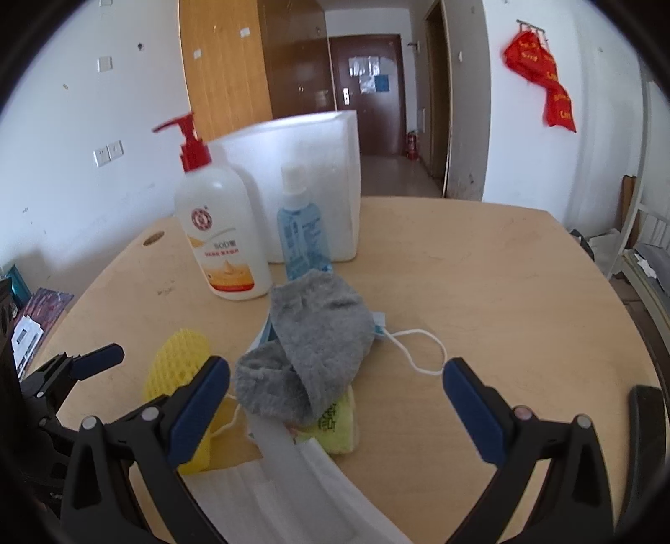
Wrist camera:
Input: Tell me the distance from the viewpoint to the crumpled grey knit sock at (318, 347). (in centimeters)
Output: about 16.2 cm
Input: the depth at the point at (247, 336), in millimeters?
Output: about 231 mm
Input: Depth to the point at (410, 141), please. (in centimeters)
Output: about 320.8 cm
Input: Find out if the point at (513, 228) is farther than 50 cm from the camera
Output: no
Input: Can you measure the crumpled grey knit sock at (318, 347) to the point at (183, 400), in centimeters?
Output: about 10.0 cm
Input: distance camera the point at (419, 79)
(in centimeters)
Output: about 240.9 cm
